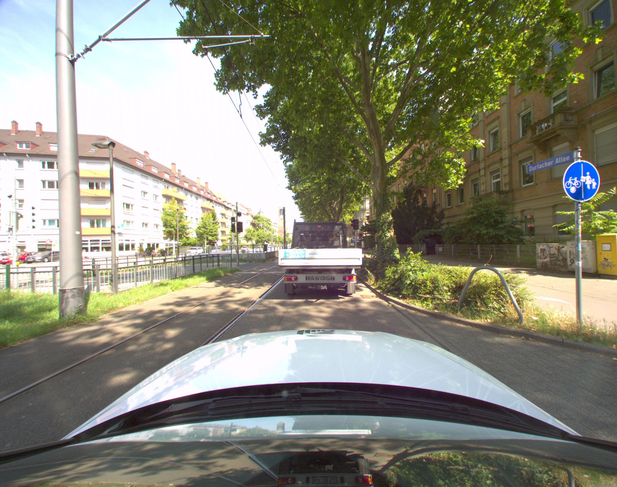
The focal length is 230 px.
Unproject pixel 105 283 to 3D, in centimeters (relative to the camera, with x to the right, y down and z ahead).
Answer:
(-621, 121, 691)

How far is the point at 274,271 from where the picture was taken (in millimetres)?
12573

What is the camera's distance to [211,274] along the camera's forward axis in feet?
34.8

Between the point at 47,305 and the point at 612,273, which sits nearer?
the point at 47,305

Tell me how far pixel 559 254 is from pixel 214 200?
75.4m

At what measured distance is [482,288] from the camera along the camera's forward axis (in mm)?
4551

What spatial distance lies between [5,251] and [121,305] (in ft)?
158

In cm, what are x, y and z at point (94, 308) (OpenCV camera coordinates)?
(-505, 152, 535)

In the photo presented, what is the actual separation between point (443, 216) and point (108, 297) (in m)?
26.8

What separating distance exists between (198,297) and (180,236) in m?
35.4

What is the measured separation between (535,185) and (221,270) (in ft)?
70.0

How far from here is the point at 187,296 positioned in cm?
685

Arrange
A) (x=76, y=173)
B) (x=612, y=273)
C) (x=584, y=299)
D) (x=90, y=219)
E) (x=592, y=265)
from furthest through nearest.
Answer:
(x=90, y=219) > (x=592, y=265) > (x=612, y=273) > (x=584, y=299) > (x=76, y=173)

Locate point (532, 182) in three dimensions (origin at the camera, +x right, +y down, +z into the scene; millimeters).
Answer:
(15612, -4157, 16408)

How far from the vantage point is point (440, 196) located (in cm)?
2796

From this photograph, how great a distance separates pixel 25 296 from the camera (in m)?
6.51

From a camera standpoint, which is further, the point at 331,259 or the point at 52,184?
the point at 52,184

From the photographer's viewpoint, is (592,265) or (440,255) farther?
(440,255)

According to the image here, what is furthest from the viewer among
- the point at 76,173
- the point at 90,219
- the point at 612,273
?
the point at 90,219

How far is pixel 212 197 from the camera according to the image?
72.1m

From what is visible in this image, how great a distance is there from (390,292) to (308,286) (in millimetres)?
2376

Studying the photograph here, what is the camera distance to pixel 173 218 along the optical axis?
35.8 meters

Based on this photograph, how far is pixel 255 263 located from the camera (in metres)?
18.1
